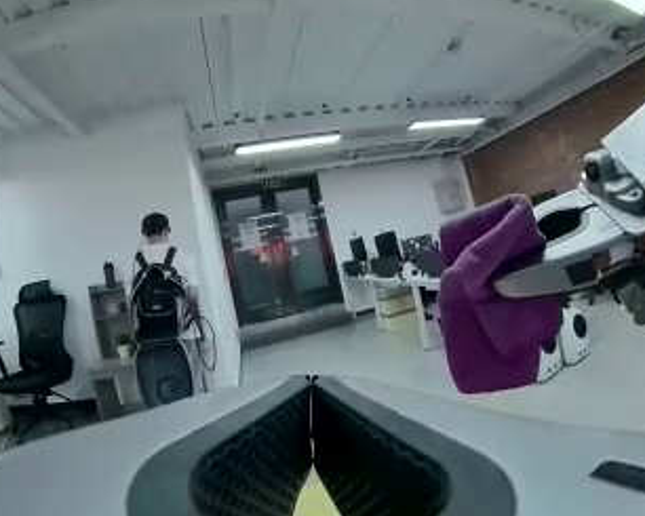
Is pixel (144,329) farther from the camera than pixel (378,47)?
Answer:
no
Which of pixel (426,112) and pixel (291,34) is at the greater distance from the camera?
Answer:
pixel (426,112)
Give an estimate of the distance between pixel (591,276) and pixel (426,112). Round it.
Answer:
4.5 metres
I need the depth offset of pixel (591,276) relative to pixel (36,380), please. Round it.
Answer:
-1.6 metres
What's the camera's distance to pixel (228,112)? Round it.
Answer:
3.1 metres
